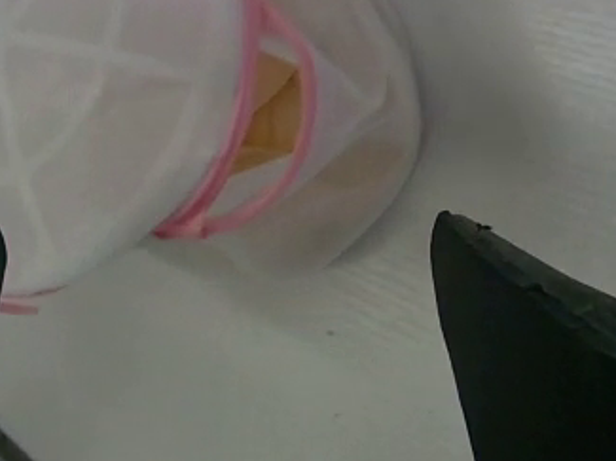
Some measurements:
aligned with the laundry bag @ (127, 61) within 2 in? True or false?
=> true
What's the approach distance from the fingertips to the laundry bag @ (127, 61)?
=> 66 mm
